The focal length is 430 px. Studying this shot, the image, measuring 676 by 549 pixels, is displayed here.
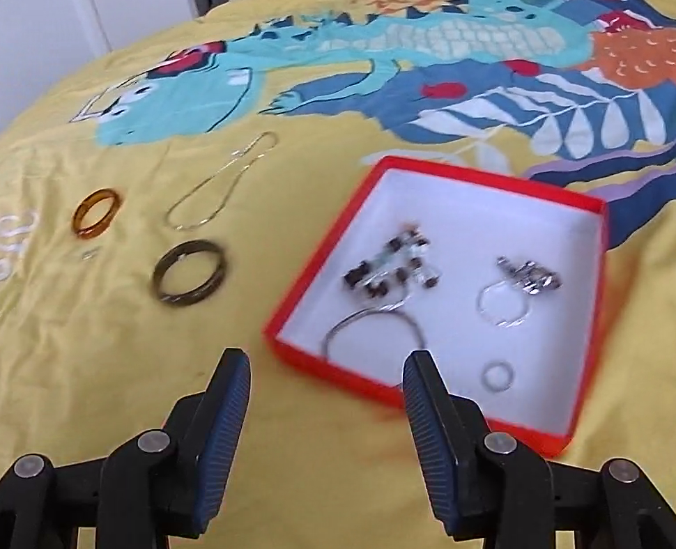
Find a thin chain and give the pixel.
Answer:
[223, 184]

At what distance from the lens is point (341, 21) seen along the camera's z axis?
80.1 cm

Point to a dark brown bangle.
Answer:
(189, 274)

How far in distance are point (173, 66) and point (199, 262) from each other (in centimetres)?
64.9

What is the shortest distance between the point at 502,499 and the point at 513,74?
604 mm

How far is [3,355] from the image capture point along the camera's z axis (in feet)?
1.096

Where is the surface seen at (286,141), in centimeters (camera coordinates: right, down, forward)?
(-6.2, -15.9, 49.6)

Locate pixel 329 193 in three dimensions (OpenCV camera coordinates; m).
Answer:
(-0.008, -0.079, 0.414)

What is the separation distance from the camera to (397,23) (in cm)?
74.5

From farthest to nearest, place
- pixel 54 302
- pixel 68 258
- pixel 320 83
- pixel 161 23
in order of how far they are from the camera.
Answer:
pixel 161 23 → pixel 320 83 → pixel 68 258 → pixel 54 302

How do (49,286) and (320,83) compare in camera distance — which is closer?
(49,286)

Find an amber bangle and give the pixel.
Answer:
(97,213)

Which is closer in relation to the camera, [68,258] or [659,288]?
[659,288]

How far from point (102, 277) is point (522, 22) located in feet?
2.727

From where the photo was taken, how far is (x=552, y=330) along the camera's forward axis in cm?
27.6

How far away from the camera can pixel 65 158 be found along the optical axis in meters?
0.604

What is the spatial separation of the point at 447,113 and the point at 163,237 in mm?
343

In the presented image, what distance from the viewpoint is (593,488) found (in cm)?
6.6

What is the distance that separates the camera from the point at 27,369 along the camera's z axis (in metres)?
0.320

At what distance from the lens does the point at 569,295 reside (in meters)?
0.289
